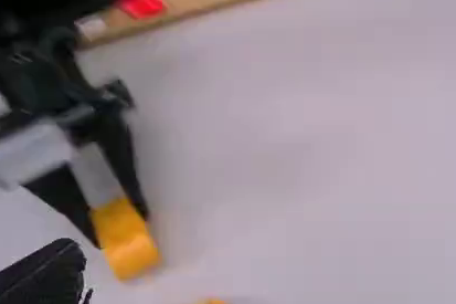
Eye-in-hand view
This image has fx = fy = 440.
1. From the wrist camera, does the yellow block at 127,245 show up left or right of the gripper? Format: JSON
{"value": "left"}
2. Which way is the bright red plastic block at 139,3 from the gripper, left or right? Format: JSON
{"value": "left"}
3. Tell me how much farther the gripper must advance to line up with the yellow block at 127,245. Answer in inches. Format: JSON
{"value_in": 6.2}
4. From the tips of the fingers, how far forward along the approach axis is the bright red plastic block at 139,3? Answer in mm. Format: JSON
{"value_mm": 401}
